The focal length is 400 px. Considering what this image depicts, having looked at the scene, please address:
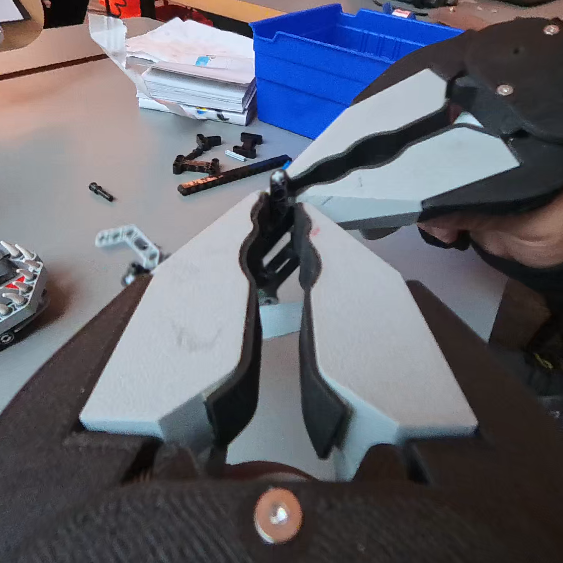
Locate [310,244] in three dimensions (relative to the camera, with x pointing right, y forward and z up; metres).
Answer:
(0.008, 0.106, 0.010)

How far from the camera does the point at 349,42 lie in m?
0.52

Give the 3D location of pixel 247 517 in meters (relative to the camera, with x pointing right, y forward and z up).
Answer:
(-0.004, 0.054, -0.029)

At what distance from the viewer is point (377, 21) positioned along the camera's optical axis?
0.49m

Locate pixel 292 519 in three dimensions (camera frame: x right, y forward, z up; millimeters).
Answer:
(1, 55, -30)

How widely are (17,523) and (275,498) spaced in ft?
0.11

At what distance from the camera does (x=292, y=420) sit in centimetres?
21.0

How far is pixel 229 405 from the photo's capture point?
0.240 feet

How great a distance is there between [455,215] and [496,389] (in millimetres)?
117

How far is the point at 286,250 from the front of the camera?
0.15m

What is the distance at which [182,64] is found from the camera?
0.45m

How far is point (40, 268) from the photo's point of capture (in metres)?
0.23

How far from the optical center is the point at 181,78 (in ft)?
1.43

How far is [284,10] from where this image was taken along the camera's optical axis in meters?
0.59
